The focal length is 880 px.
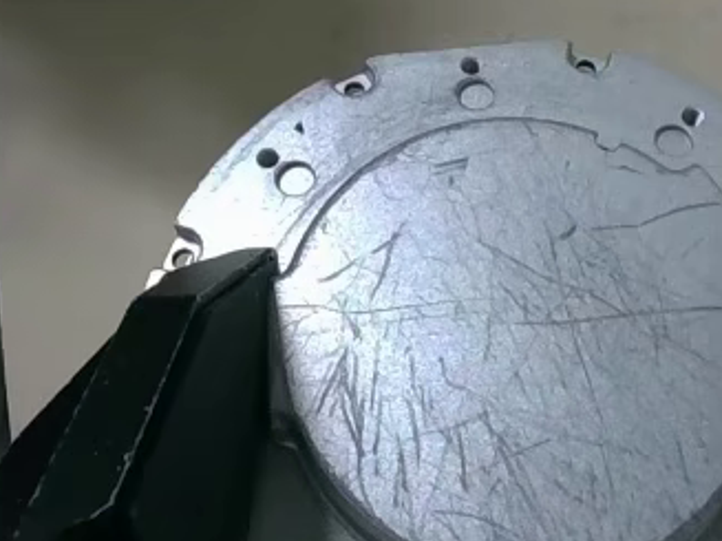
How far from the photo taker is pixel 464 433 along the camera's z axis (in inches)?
3.53

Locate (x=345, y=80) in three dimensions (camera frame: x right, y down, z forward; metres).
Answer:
(-0.002, -0.024, 0.108)

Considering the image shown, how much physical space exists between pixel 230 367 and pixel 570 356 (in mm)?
35

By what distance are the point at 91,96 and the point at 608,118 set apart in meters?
0.096

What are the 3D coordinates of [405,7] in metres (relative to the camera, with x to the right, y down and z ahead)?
(0.008, -0.049, 0.158)

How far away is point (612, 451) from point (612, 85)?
44 mm

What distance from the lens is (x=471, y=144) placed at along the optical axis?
0.102 meters

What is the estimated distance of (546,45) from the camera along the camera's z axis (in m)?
0.106

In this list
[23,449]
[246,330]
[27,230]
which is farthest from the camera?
[27,230]

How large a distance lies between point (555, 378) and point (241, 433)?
3.2 cm

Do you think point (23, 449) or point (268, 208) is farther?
point (268, 208)

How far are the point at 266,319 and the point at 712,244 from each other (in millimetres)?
50

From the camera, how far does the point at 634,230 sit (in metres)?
0.097

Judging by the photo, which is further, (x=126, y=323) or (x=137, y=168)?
(x=137, y=168)

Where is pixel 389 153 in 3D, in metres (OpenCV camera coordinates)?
(0.004, -0.014, 0.103)

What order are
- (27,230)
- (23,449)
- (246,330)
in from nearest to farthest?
(23,449) < (246,330) < (27,230)

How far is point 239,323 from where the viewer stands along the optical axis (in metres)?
0.089

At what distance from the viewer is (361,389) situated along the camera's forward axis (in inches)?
3.65

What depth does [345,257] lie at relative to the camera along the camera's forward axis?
9.9 cm

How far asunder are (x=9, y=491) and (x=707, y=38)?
134 millimetres

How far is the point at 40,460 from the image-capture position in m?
0.068

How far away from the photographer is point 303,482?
91 millimetres

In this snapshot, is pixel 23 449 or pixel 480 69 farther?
pixel 480 69
